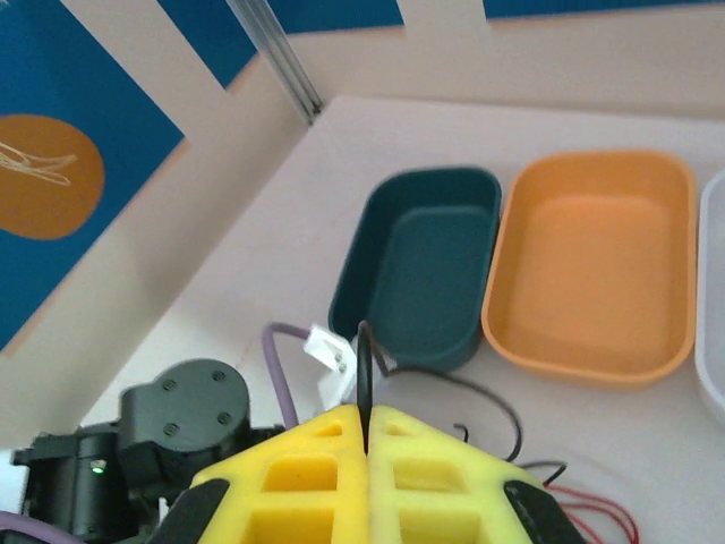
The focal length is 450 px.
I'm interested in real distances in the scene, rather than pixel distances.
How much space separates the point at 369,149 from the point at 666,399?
1.708ft

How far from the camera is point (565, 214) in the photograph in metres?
0.504

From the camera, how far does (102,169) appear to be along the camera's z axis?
0.636m

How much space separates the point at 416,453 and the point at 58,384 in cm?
76.8

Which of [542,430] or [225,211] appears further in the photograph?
[225,211]

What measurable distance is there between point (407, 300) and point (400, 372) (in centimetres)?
9.1

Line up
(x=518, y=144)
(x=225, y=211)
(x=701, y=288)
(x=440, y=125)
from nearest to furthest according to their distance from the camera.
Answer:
(x=701, y=288), (x=518, y=144), (x=440, y=125), (x=225, y=211)

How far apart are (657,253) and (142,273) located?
0.712m

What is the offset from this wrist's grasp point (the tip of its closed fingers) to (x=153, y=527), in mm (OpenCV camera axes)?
(-126, 121, 173)

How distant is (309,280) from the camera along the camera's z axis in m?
0.617

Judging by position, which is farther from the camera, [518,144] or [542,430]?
[518,144]

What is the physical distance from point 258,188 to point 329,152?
18.2 centimetres

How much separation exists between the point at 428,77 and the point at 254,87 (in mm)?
317

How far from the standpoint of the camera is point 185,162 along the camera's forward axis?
73.1 cm

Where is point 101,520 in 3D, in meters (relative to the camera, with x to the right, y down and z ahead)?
(-0.147, 0.142, 0.251)

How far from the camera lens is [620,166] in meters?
0.457

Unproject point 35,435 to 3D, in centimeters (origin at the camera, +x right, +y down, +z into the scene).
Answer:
(-48.6, 24.5, 66.1)

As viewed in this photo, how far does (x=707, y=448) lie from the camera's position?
1.140 feet

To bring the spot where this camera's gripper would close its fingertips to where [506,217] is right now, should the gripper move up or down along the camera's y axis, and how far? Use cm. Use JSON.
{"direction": "up", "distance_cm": 9.1}

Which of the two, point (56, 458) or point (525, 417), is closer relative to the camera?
point (56, 458)

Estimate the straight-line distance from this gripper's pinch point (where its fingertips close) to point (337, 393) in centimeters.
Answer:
21.8

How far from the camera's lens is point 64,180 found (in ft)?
1.973

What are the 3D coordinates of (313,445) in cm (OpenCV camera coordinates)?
(-0.8, 2.9, 7.4)

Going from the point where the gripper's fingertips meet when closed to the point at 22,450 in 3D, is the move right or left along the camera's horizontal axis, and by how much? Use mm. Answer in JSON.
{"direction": "left", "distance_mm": 202}

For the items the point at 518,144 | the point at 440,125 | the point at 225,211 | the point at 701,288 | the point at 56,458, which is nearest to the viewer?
the point at 56,458

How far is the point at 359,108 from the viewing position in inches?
31.11

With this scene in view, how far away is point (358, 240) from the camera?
1.746 feet
